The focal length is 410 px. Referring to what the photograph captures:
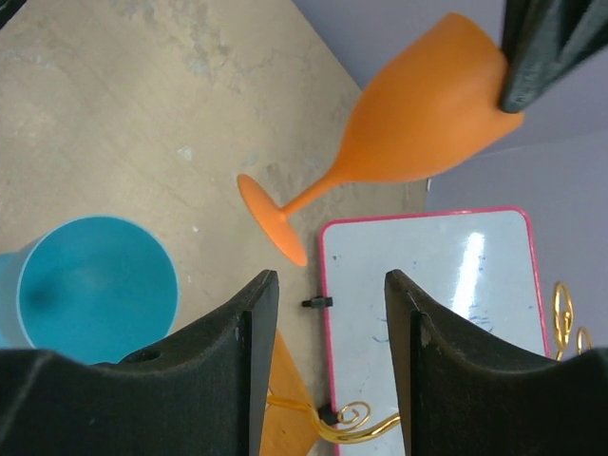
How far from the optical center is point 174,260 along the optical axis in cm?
43.8

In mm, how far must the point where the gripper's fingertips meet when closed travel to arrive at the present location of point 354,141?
136

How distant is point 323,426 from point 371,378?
172mm

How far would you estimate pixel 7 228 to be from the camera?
1.109 feet

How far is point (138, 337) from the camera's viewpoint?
252 millimetres

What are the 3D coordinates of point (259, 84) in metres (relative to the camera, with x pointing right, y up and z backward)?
(-0.058, 0.194, -0.565)

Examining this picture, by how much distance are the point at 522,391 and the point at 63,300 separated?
31.9 cm

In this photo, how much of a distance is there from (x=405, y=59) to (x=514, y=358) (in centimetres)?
21.4

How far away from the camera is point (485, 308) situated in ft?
1.787

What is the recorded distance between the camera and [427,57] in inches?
9.08

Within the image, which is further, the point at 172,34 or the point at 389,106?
the point at 172,34

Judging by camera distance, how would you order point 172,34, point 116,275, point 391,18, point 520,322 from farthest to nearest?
point 391,18 > point 520,322 > point 172,34 > point 116,275

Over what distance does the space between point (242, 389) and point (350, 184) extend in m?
0.616

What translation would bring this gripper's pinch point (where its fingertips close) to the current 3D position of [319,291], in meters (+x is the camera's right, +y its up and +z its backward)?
(0.014, -0.074, -0.447)

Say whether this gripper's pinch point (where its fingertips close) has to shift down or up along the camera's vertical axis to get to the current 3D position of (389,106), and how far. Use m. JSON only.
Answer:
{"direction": "up", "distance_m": 0.089}

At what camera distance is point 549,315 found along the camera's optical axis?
0.641 meters

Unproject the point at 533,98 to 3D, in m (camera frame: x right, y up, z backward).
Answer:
(0.128, 0.072, -0.221)

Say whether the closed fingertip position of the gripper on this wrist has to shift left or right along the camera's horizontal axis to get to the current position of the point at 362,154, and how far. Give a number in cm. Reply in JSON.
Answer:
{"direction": "right", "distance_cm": 2.7}

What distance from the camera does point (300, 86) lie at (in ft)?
2.064

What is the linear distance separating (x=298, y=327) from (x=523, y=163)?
0.589m

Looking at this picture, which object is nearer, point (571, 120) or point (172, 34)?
point (172, 34)

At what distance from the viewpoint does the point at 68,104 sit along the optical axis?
38.5 centimetres

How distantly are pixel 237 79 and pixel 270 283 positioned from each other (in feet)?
1.518

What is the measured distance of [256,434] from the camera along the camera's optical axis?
10.7cm

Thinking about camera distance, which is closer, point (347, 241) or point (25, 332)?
point (25, 332)

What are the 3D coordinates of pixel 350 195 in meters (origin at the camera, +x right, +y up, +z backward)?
(0.078, 0.054, -0.685)

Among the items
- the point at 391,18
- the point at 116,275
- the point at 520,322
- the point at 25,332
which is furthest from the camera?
the point at 391,18
